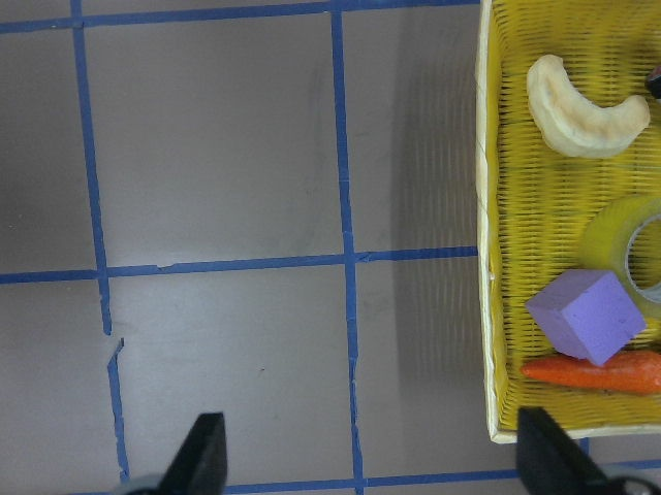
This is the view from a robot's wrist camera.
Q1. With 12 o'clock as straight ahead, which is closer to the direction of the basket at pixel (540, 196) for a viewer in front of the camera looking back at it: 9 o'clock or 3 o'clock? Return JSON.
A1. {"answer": "9 o'clock"}

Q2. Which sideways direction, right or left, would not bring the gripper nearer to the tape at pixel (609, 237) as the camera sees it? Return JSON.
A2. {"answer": "left"}

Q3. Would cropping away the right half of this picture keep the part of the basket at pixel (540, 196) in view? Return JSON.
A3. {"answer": "no"}

